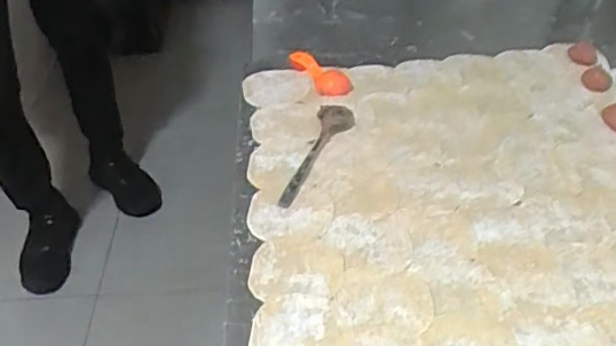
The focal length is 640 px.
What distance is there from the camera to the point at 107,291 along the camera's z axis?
1620 millimetres

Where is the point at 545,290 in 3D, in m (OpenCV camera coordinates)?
(0.203, 0.100, 0.547)

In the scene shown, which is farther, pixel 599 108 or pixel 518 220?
pixel 599 108

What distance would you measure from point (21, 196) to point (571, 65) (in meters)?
1.406

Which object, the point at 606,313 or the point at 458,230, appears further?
the point at 458,230

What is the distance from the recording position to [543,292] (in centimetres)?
54.5

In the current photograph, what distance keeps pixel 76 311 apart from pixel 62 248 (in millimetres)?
186

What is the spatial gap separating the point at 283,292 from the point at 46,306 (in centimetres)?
122.4

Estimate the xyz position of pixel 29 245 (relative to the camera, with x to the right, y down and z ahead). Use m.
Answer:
(-0.708, 0.185, 1.623)

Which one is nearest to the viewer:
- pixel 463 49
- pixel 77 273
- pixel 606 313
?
pixel 606 313

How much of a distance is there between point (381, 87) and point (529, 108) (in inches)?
6.73

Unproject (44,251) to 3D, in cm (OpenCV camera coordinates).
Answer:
(-67.0, 19.9, 162.4)

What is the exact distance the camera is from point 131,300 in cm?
159.1

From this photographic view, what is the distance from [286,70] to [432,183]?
0.246m

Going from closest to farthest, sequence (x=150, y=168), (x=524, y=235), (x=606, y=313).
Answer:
(x=606, y=313) < (x=524, y=235) < (x=150, y=168)

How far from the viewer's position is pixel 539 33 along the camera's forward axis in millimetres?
879

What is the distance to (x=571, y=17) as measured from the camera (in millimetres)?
903

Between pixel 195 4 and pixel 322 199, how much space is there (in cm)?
209.8

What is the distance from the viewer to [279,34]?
3.106ft

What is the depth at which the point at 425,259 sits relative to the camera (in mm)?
579

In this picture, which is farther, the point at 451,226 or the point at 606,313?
the point at 451,226

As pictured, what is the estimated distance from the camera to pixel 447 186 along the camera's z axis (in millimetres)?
645

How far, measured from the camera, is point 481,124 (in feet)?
2.333
